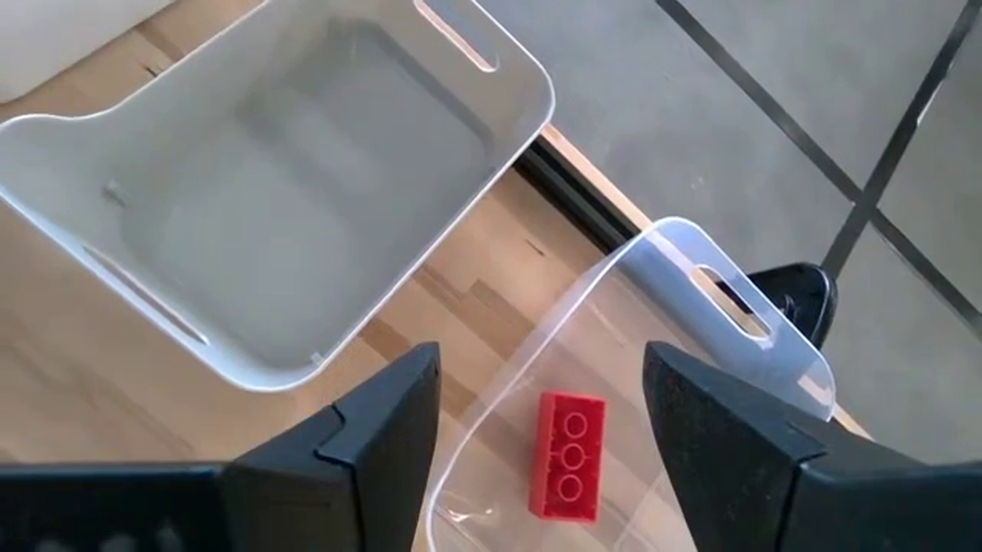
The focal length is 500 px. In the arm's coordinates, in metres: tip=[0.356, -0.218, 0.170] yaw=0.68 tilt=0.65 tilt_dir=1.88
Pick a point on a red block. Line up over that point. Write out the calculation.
Red block: at (563, 497)
Where the gripper would land: (432, 384)
Gap right in the image: about 0.068 m
Gap up in the image: about -0.058 m
Image right, in the arm's axes = (cos(yaw), sin(yaw)) = (cos(0.68), sin(0.68)) = (0.778, 0.629)
Image up, in the arm's axes = (-sin(yaw), cos(yaw)) = (-0.629, 0.778)
Move = gap right * image right + gap up * image up = 0.068 * (0.778, 0.629) + (-0.058) * (-0.629, 0.778) = (0.089, -0.002) m
Goal = tip + move = (0.356, -0.218) + (0.089, -0.002) = (0.445, -0.220) m
Distance to move = sqrt(0.089^2 + (-0.002)^2) = 0.089 m
Already lined up (within 0.02 m)? 0.089 >= 0.02, so no
